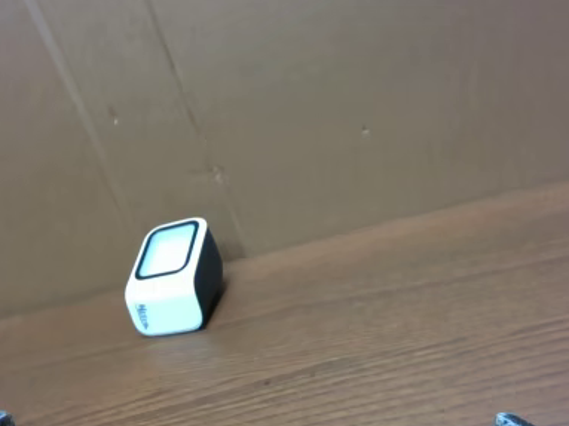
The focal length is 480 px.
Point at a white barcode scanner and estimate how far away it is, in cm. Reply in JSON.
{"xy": [173, 288], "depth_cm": 51.4}
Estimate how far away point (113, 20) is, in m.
0.561
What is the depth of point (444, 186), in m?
0.579
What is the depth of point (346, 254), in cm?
56.9
